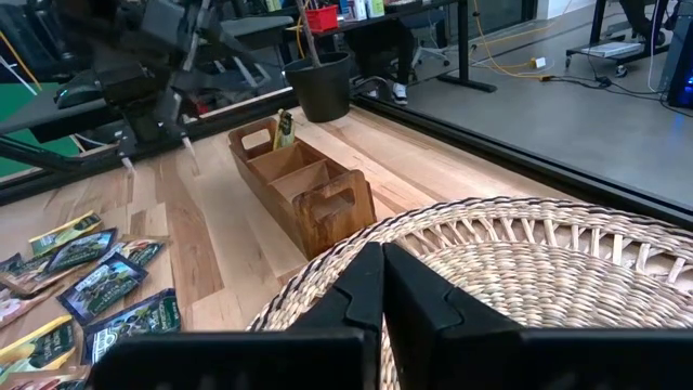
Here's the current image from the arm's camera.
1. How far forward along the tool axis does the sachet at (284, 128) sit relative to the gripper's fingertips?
~37.8 centimeters.
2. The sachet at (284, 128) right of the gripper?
No.
